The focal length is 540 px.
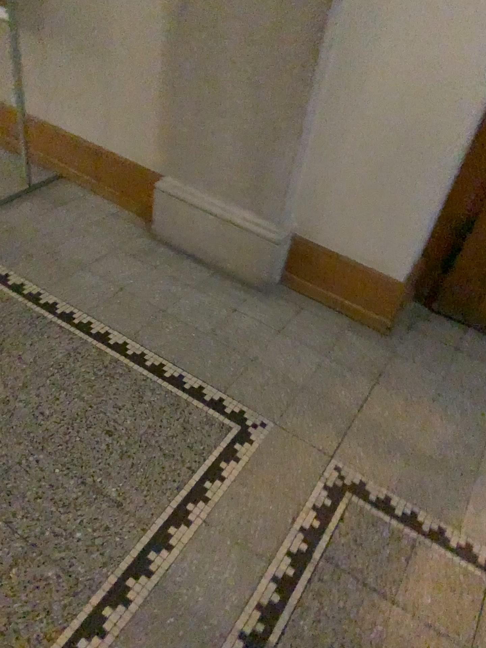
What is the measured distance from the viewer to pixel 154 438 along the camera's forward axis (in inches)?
62.7

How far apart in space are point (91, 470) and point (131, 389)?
1.03 ft

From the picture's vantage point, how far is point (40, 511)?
1.36 metres

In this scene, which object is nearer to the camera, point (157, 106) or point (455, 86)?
point (455, 86)

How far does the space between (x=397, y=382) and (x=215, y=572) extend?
0.98 m

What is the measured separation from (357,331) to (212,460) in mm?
879

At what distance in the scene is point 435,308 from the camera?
229 centimetres

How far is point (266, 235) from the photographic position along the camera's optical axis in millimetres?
2104

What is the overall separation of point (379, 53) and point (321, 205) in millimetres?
562

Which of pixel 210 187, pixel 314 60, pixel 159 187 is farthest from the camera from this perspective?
pixel 159 187

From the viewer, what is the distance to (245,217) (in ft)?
6.88

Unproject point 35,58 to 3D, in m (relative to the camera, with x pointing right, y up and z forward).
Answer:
(-0.93, 1.17, 2.41)

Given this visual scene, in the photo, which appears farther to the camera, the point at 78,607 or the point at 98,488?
the point at 98,488

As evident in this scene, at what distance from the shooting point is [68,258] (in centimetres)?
220

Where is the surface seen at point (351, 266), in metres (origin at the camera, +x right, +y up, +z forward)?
(0.43, 0.20, 2.11)

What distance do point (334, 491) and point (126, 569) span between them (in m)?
0.61

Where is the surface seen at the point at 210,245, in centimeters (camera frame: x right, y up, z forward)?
(-13, 30, 224)

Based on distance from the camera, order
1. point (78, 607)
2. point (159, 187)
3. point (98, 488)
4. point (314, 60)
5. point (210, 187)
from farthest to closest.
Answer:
point (159, 187) → point (210, 187) → point (314, 60) → point (98, 488) → point (78, 607)

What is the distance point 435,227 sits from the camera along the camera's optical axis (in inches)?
83.1

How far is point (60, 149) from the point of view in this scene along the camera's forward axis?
2590 millimetres

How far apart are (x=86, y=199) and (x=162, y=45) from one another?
86 centimetres

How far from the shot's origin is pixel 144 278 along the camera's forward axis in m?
2.18

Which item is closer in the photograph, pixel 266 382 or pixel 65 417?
pixel 65 417
